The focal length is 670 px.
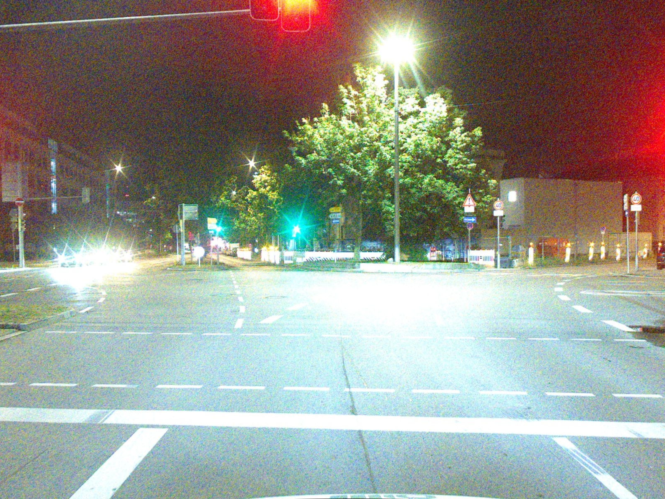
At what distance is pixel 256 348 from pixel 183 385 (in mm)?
2809

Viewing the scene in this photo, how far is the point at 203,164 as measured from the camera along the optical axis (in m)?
59.3

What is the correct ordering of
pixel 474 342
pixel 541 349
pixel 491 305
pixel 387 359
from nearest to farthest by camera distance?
pixel 387 359 → pixel 541 349 → pixel 474 342 → pixel 491 305

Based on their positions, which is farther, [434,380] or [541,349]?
[541,349]

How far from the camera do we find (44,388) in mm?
7301

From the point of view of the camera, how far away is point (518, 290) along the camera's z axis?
20963mm

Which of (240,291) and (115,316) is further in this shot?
(240,291)

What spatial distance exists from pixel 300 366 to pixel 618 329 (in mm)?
6558

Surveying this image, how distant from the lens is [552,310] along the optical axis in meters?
15.1

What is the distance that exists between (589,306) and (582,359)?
744 cm

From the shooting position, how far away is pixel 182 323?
13.5 metres

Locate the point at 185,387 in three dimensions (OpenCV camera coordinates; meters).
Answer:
(-1.59, 1.42, 7.30)

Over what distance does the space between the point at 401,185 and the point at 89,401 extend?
41045mm

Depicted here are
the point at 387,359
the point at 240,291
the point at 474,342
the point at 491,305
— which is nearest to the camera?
the point at 387,359

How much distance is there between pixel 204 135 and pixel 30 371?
5452 centimetres

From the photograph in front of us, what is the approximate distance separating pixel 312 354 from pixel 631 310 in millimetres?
9087

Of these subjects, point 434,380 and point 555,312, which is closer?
point 434,380

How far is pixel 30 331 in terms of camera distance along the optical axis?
39.3 feet

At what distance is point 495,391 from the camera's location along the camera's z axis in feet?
23.3

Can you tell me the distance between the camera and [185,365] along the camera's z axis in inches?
339

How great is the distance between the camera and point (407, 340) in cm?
1088

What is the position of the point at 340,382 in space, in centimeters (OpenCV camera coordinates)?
(9, 143, 754)

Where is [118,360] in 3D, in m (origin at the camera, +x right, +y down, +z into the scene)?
(-2.89, 1.42, 9.15)
